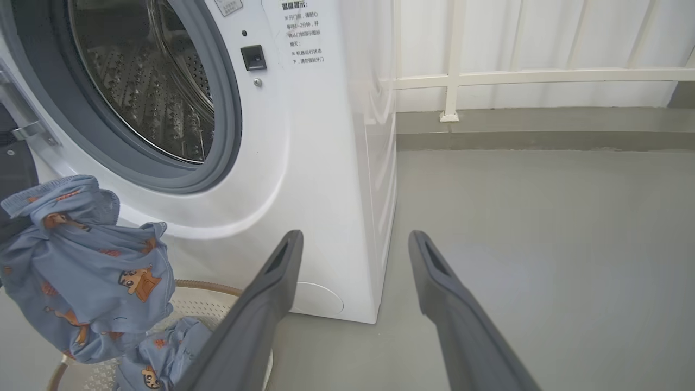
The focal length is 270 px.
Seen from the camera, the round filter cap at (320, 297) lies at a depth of 42.8 cm.
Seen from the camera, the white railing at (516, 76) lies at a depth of 83.0 cm.
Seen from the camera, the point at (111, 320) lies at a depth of 26.3 cm.
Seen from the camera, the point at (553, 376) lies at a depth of 36.7 cm.
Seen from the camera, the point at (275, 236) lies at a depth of 35.9 cm.
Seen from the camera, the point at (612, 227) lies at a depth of 55.9 cm.
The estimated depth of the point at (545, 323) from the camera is 42.7 cm.
